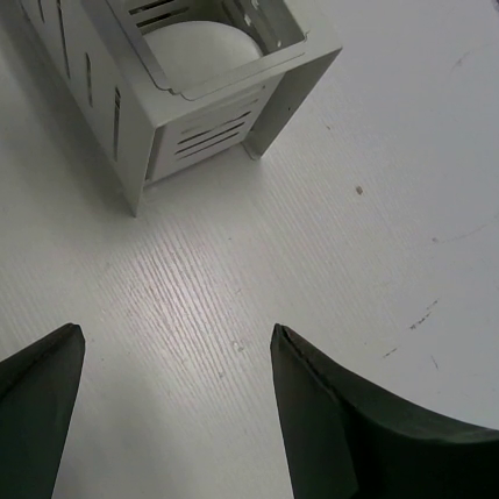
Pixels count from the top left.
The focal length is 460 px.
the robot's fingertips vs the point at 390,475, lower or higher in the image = higher
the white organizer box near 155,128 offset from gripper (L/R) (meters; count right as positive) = -0.012
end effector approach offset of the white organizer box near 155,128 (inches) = 3.8
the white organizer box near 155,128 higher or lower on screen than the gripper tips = higher
